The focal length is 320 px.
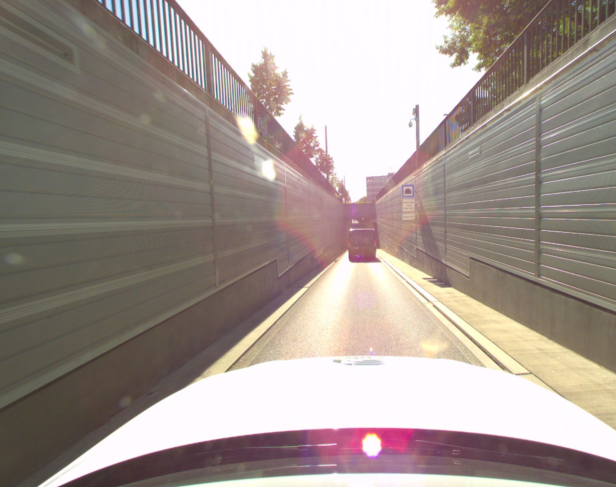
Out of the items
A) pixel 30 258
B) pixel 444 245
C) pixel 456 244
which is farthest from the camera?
pixel 444 245

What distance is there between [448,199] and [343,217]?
37737 mm

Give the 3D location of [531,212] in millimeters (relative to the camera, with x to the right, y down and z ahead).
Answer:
(3451, -464, 4393)

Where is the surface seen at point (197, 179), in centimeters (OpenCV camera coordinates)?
(-146, -87, 458)

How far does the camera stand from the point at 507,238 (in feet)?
17.0

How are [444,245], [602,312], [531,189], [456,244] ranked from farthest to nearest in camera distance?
[444,245] > [456,244] > [531,189] > [602,312]

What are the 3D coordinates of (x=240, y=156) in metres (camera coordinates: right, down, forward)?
(-1.22, -1.63, 6.17)

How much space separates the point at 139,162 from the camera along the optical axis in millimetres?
3451

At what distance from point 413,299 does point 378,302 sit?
35.0 inches

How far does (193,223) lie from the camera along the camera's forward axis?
14.6 feet

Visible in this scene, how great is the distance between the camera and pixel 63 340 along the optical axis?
2607mm

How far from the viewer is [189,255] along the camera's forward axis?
4321mm

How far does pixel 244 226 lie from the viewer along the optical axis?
6324mm

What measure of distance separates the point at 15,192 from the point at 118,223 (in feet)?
2.87

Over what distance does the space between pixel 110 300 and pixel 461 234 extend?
7352 mm

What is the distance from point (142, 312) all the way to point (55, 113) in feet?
6.05

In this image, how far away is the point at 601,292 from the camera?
3044 millimetres

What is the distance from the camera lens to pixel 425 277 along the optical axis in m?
11.1

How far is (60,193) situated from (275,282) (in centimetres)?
595

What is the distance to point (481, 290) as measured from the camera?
6.44 meters

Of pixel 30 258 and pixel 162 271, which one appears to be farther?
pixel 162 271

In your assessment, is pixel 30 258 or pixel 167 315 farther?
pixel 167 315

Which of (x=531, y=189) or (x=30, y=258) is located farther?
(x=531, y=189)
